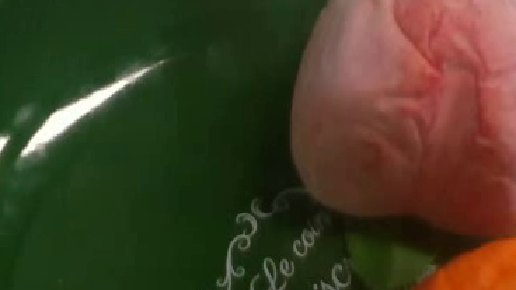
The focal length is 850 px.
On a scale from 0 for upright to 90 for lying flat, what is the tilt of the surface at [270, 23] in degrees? 63
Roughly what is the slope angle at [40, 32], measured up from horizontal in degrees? 51
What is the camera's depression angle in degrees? 63
